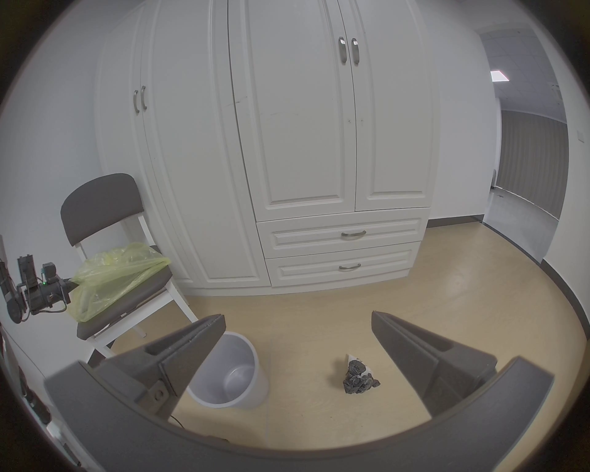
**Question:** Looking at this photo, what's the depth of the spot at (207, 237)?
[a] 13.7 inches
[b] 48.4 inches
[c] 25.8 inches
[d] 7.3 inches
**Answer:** c

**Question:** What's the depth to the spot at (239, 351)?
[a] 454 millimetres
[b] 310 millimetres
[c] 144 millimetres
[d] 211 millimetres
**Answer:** a

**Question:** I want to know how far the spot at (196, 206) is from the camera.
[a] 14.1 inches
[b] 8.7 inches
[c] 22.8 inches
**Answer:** c

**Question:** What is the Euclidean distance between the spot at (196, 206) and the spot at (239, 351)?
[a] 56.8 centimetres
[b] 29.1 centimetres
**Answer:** a

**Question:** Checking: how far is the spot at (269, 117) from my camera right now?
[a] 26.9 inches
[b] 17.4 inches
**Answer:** b

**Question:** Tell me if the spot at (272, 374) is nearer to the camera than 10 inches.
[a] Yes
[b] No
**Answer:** b

